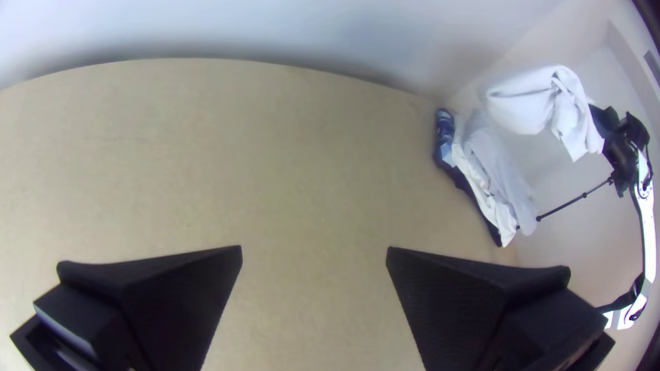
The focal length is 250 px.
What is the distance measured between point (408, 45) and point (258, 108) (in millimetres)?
558

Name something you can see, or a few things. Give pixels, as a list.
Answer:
- raised t-shirt (535, 103)

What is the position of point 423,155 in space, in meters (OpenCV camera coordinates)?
(0.193, -0.063, 0.480)

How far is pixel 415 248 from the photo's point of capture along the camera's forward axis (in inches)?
13.93

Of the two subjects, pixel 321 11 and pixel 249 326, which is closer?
pixel 249 326

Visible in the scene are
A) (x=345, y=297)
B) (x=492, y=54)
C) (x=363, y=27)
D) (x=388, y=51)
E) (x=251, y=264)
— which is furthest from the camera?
(x=492, y=54)

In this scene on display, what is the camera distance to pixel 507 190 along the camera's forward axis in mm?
442

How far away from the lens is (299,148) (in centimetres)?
31.9

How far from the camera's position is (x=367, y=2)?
1.493 feet

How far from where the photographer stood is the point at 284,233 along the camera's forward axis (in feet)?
0.847

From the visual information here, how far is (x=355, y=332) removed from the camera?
24.6 cm

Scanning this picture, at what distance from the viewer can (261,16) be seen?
0.419 metres

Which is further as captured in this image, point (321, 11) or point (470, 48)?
point (470, 48)

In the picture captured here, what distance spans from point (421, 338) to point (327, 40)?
632 millimetres

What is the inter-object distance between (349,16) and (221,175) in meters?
0.487

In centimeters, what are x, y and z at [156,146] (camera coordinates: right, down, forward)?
(-18.8, -4.4, 21.9)

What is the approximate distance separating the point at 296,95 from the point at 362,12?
0.329 metres

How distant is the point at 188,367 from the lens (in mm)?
54
